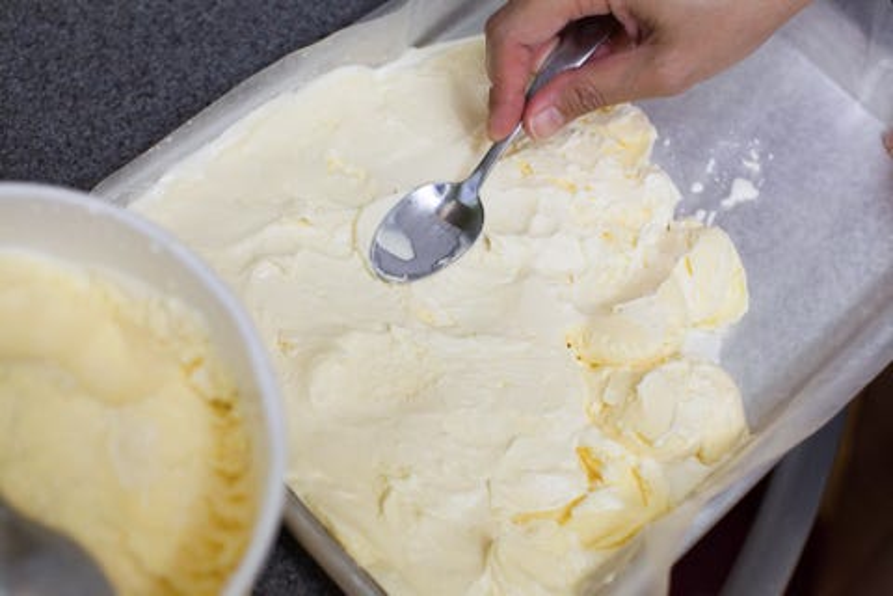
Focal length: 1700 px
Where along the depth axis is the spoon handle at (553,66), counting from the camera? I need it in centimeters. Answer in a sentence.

The estimated depth of the spoon handle at (553,66) from the camera is 65.4 centimetres.

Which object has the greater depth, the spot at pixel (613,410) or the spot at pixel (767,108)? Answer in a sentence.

Comparing the spot at pixel (613,410) with the spot at pixel (767,108), the object at greater depth is the spot at pixel (767,108).

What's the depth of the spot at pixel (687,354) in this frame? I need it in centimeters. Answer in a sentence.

In this image, the depth of the spot at pixel (687,354) is roughly 64.7 centimetres.

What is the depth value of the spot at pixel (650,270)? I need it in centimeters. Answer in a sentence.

Along the camera's viewing axis, the spot at pixel (650,270) is 65.9 centimetres out.

